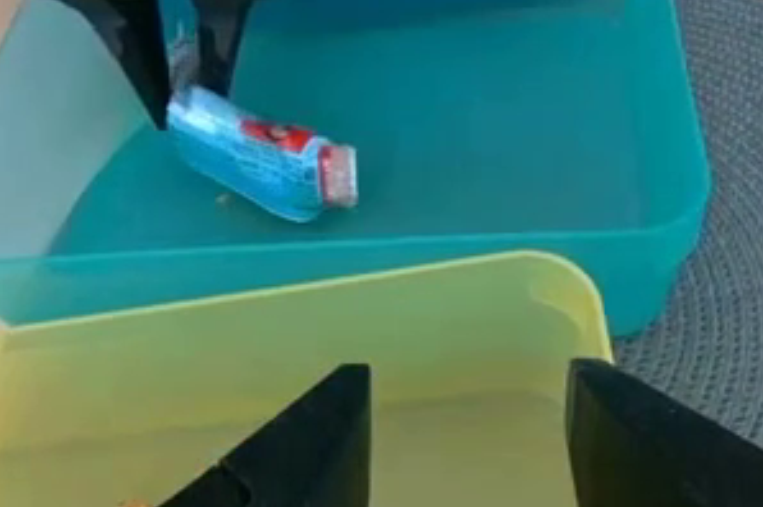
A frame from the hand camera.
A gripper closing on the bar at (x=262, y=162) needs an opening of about 3.2 centimetres.
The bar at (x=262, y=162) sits 30.9 centimetres from the camera.
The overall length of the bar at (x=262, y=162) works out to 8.0 centimetres.
